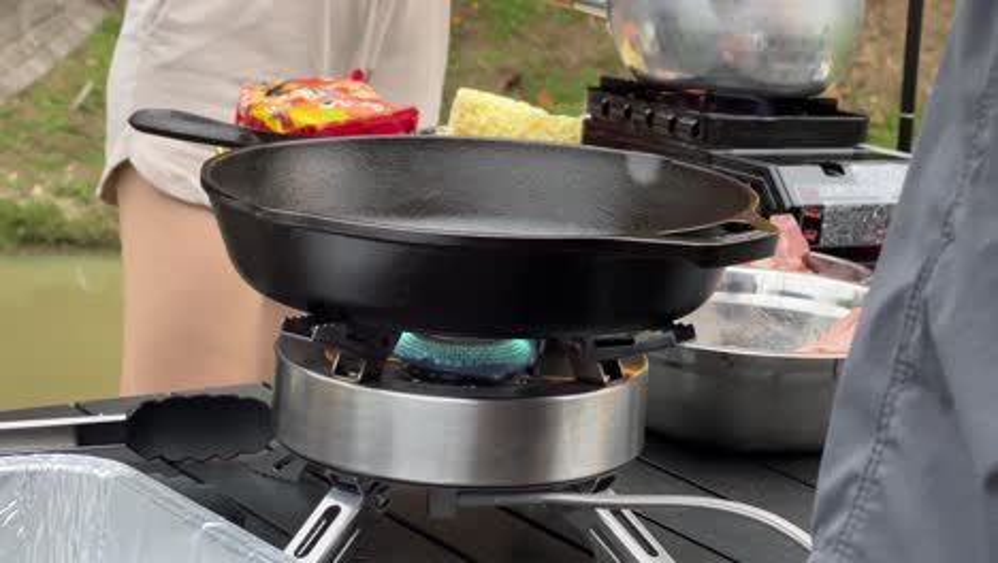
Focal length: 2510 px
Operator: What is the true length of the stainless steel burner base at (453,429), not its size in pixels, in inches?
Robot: 7.2 inches
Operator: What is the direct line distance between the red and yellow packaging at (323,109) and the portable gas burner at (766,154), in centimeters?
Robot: 47.2 centimeters
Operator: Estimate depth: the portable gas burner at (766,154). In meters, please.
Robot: 1.934 meters
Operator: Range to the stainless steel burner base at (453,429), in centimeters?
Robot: 124.2 centimeters
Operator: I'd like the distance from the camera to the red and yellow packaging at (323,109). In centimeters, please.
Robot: 158.4 centimeters
